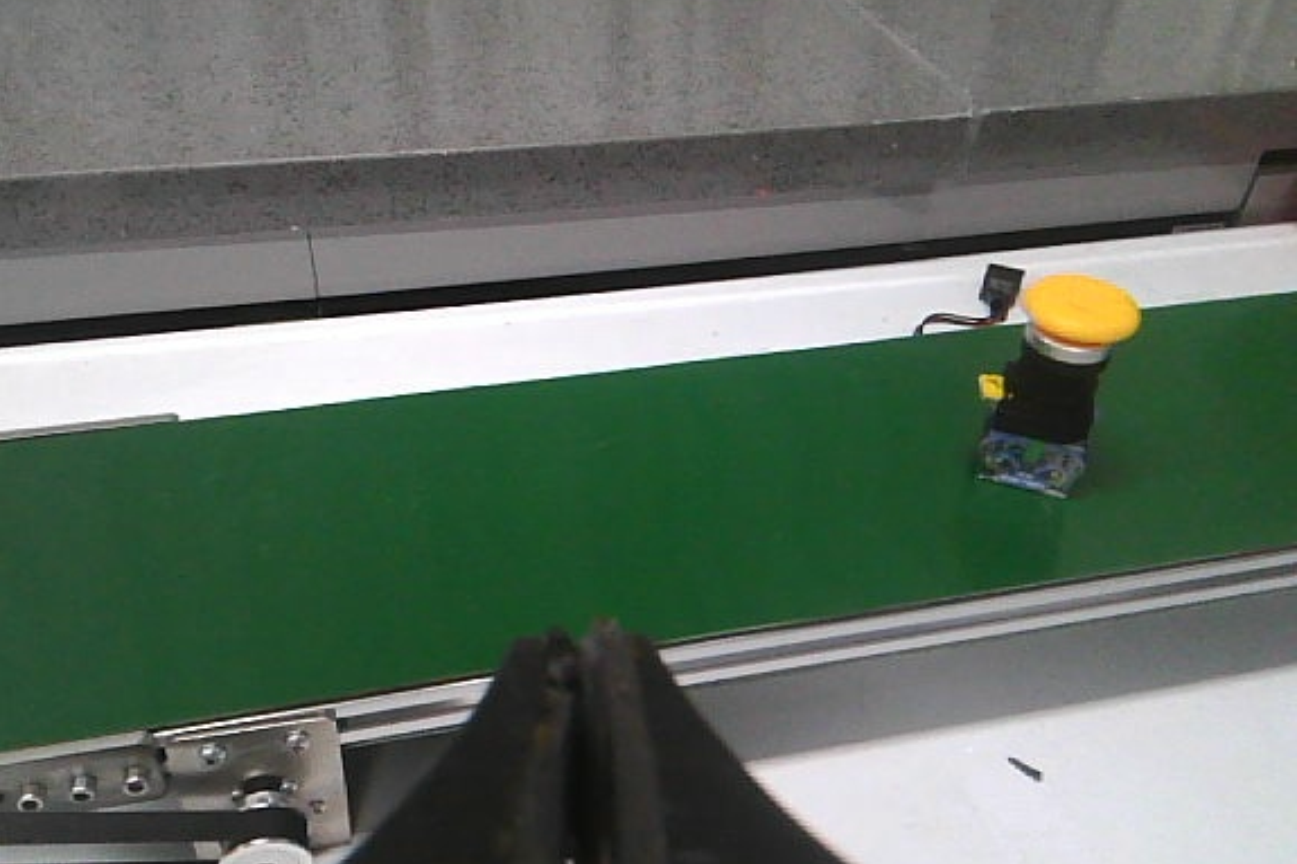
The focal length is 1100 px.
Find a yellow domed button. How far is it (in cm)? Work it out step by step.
Pixel: (1088, 312)
Edges: (1029, 311), (1140, 311)
Apparent size = 1140 - 1029 = 111 px
Physical size ~ 3.6 cm
Depth = focal length * physical size / apparent size = 1100 * 3.6 / 111 = 35.7 cm
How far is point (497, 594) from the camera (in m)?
0.369
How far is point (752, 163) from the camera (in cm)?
61.2
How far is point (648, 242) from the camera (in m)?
0.646
